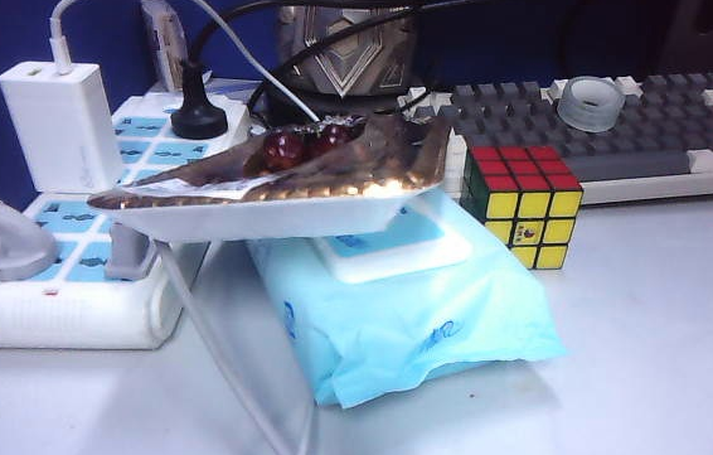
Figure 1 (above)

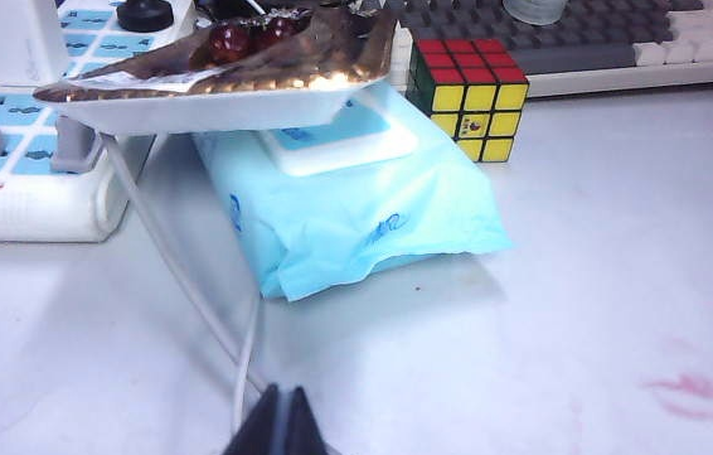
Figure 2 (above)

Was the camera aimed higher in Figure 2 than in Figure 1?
no
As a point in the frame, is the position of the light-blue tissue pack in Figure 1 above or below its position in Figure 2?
below
